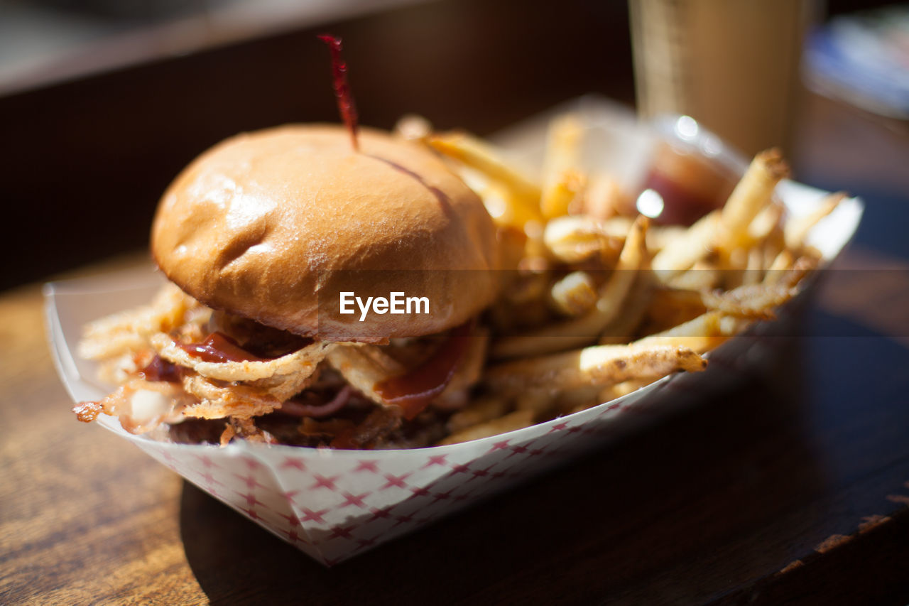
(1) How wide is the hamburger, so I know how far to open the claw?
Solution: 13.4 centimetres.
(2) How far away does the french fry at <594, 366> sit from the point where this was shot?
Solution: 24.6 centimetres.
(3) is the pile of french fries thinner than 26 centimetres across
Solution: Yes.
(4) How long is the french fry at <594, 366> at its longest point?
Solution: 6.7 centimetres.
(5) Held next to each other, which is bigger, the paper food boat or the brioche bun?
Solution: The paper food boat.
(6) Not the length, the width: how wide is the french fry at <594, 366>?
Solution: 1.2 centimetres.
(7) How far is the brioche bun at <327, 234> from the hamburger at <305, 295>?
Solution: 1.9 centimetres.
